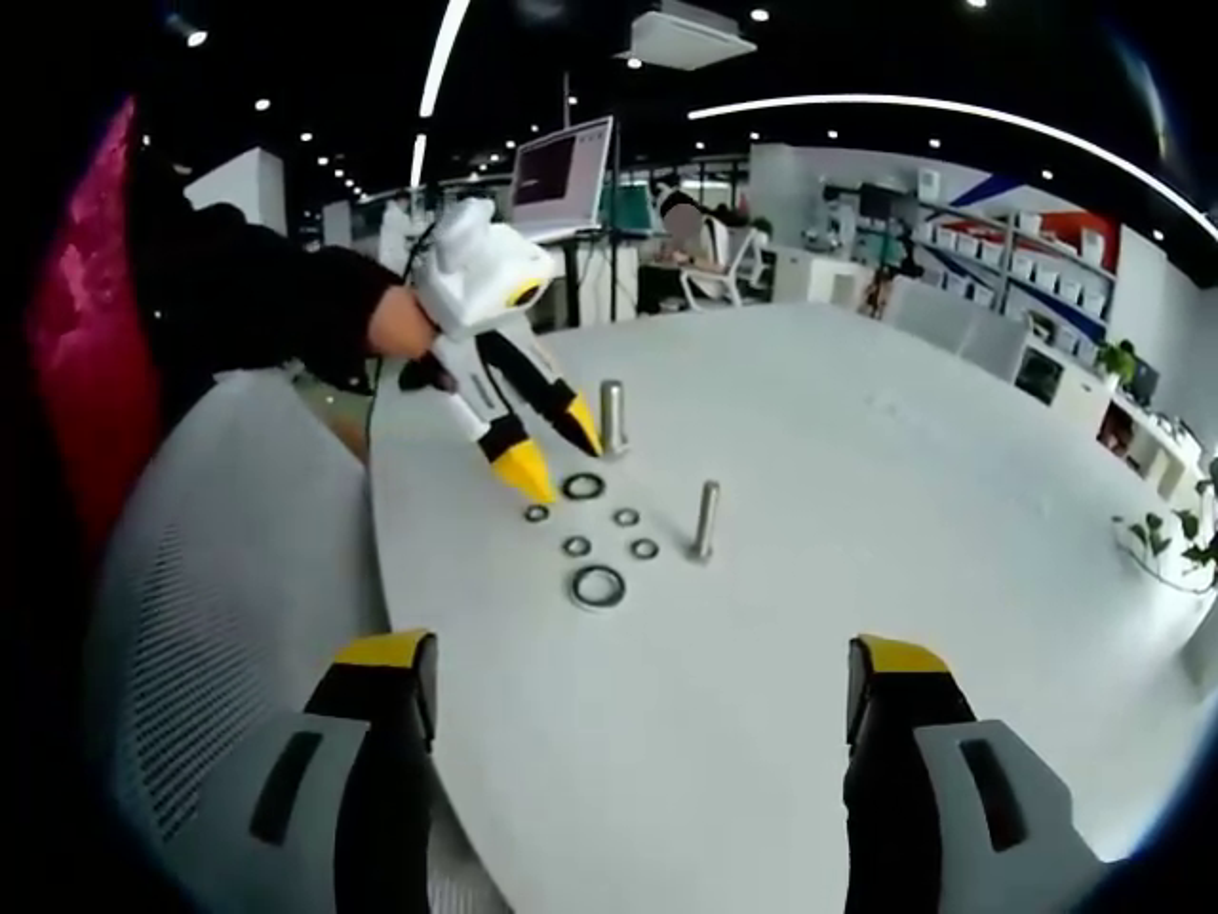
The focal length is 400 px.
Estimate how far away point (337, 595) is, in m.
0.216
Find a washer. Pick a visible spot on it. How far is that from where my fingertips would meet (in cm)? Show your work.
Where the fingertips would meet: at (638, 649), depth ~ 12.5 cm
Washer: at (590, 576), depth ~ 24.7 cm
Ahead = object depth - fingertip depth = 24.7 - 12.5 = 12.2 cm
Right of the fingertips ~ -2.7 cm
Down from the fingertips ~ 0.8 cm
Distance = sqrt(ahead**2 + right**2 + down**2) = sqrt(12.2**2 + (-2.7)**2 + 0.8**2) = 12.5 cm
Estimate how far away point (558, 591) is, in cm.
23.7
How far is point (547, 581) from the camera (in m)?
0.243
